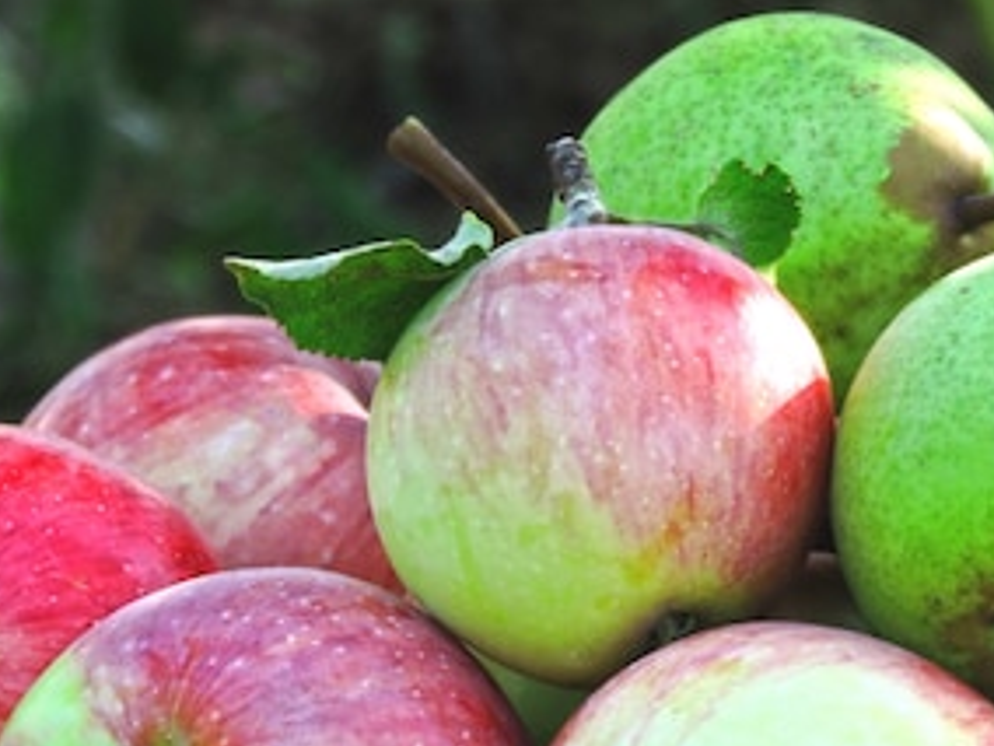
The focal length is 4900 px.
Query: Quick one: depth of the green leaf at (358, 288)? (Unit: inches)
Result: 26.7
Query: So is the green pear at (834, 155) further from the camera than 20 inches, would you say?
Result: Yep.
Query: How far from point (127, 702) is the green pear at (834, 155)? (Unit: inches)
Result: 5.9
Query: what depth is point (666, 120) at
(Unit: inches)
Result: 29.7
Query: Tell me the distance between the camera and point (491, 365). (Unit: inches)
Result: 26.1
Query: How far into the scene is point (173, 646), counting from the camera? (Unit: inches)
Result: 26.2
